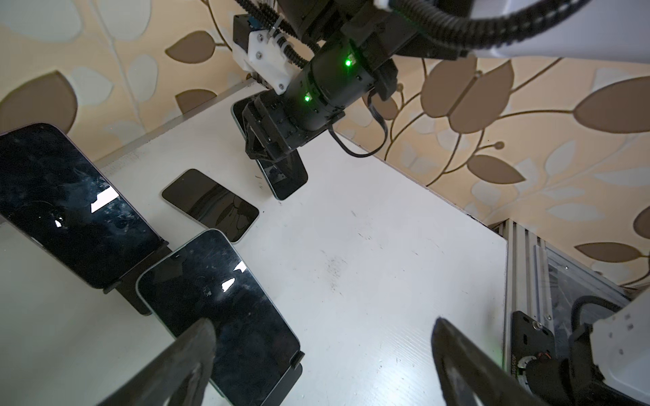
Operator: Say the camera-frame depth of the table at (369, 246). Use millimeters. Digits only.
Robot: 414
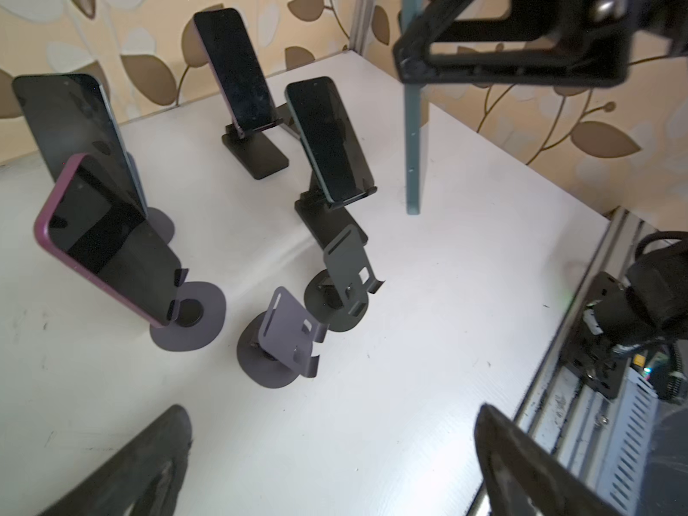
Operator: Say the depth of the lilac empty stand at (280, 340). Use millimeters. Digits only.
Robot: 270
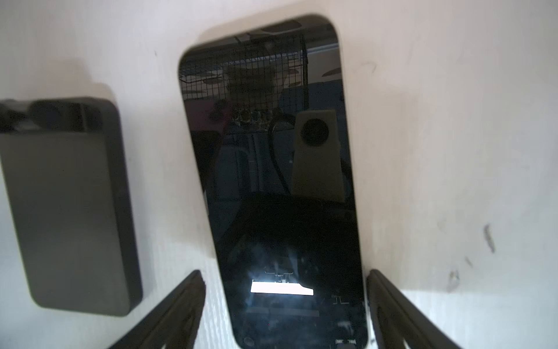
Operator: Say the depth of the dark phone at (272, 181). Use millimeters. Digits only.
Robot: 90
